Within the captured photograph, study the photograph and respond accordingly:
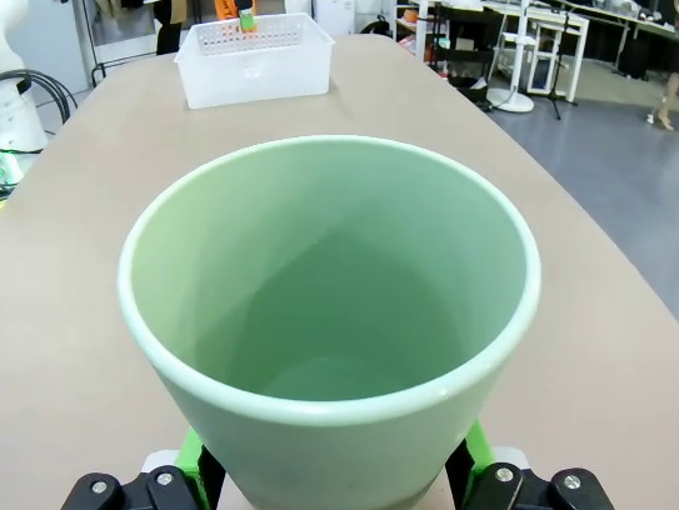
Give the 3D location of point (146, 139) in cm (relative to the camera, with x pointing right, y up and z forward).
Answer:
(-23.5, 14.4, 51.3)

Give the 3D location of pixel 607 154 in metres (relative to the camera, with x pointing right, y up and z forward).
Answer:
(1.671, 0.650, 2.464)

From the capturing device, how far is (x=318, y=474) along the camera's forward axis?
7.8 cm

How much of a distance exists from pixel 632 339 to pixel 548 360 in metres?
0.074

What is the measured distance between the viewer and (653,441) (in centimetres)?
20.5

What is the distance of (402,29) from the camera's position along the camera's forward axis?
10.296 ft

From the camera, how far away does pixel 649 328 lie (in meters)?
0.273

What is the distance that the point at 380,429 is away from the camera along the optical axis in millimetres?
67

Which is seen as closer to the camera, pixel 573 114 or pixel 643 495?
pixel 643 495

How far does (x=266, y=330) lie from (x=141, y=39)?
4.246 metres

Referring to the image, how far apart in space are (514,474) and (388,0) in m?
4.367

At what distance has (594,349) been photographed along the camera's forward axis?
0.262 metres

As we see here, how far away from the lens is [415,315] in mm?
142

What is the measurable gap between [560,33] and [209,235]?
139.49 inches

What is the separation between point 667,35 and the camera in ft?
12.596

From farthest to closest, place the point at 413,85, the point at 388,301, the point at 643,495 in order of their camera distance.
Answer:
the point at 413,85 → the point at 643,495 → the point at 388,301

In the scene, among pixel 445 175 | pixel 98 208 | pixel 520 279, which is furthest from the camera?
pixel 98 208

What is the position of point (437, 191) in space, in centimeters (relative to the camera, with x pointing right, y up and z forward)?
(2.6, 1.7, 12.0)

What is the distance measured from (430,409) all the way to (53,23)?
437.5 centimetres

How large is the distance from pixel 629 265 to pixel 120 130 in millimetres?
604

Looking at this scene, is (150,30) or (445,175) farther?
(150,30)

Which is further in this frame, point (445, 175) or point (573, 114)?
point (573, 114)

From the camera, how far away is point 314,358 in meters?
0.165
